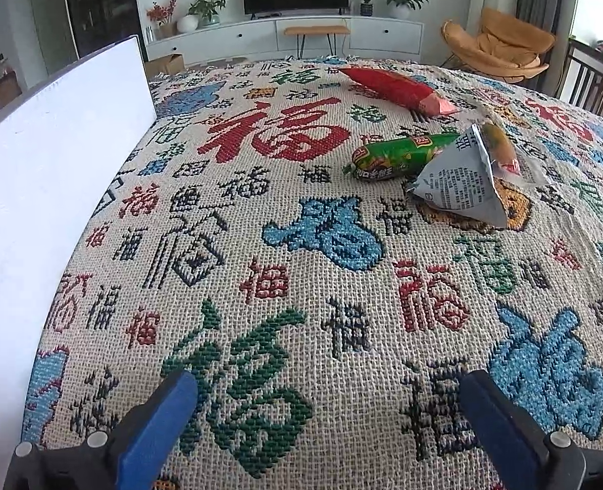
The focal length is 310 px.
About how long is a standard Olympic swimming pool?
50 metres
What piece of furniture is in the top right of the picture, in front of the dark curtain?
A tan lounge chair
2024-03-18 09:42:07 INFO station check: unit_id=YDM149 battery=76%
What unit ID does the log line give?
The unit ID in the log line is YDM149.
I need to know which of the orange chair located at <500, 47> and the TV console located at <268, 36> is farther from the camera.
TV console
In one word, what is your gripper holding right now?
Nothing
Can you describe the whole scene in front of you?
A surface covered with a woven cloth of colourful Chinese characters fills most of the view, with a few snack-like packages lying on it and a plain white panel along the left. Behind it is a living area with a long white cabinet, a small wooden stool, some plants and a tan chair.
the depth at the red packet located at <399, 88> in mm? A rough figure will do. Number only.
263
